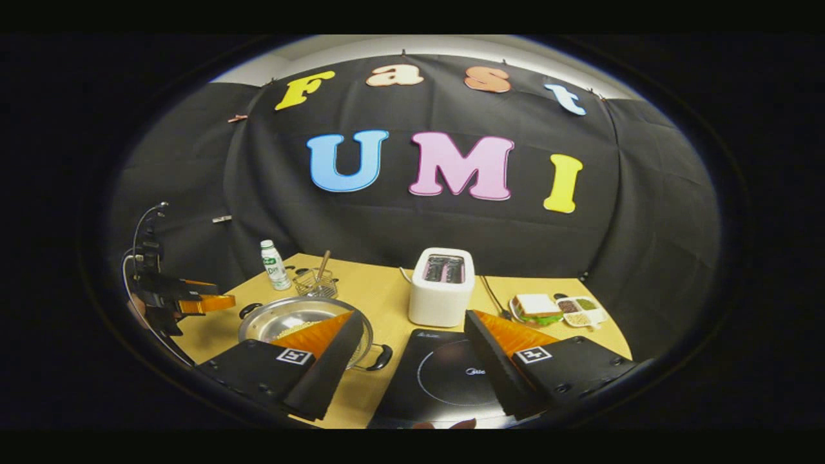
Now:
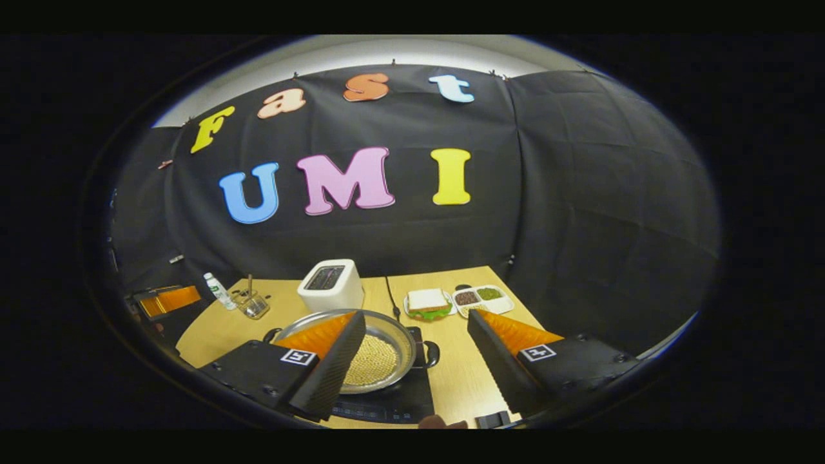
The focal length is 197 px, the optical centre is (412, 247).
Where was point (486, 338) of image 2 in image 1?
on the gripper
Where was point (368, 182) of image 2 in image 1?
[488, 172]
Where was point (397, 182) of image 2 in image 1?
[513, 178]
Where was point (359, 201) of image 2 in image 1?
[474, 189]
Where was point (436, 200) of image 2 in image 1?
[546, 203]
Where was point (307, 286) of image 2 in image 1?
[423, 275]
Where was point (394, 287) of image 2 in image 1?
[494, 287]
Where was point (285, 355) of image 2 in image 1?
on the gripper
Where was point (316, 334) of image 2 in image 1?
on the gripper
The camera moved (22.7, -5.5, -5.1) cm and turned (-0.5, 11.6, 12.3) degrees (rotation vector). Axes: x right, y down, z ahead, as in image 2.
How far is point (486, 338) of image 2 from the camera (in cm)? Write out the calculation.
In image 1: it moves with the camera, so can't triangulate
Estimated depth ~ 10.2 cm
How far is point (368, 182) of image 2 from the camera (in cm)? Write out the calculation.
In image 1: (488, 172)
Lens distortion: too large to triangulate
Estimated depth ~ 66.3 cm
